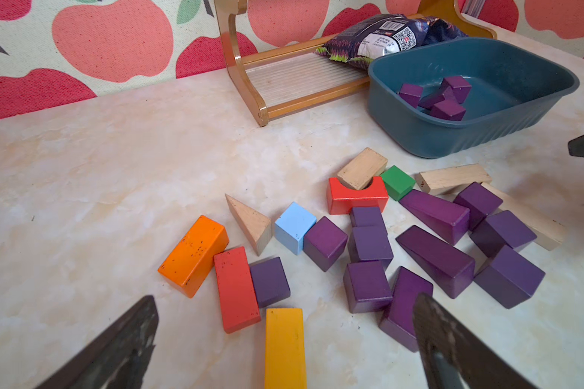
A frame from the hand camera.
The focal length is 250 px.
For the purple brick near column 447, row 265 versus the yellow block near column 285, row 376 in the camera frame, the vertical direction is up.
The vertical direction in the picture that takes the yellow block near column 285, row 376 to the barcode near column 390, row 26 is up.
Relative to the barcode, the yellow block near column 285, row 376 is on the left in the image.
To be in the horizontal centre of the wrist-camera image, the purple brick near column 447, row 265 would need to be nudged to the left.
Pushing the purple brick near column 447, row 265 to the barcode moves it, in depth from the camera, farther
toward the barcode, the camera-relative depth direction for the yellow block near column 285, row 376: farther
